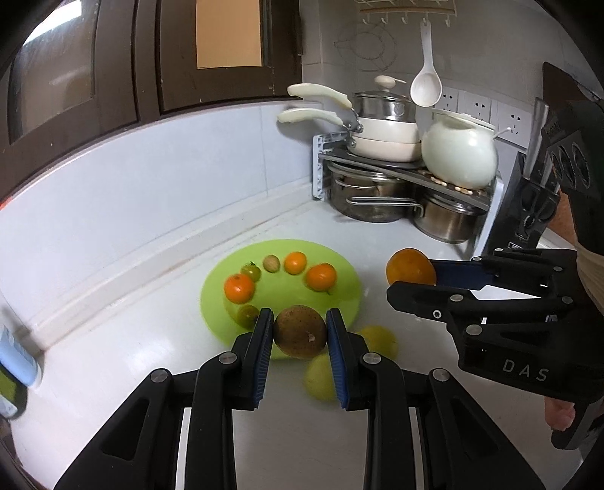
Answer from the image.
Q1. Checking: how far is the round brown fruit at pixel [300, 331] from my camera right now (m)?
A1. Roughly 0.106 meters from the viewpoint.

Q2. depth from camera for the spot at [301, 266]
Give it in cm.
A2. I'd say 34.0 centimeters.

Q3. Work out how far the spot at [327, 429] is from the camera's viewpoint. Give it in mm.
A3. The camera is 176 millimeters from the spot at [327, 429].

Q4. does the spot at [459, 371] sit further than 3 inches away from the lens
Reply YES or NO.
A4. YES

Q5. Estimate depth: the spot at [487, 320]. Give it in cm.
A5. Somewhere near 7.2 centimeters.

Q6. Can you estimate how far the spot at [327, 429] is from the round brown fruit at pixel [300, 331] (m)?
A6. That's roughly 0.152 meters.

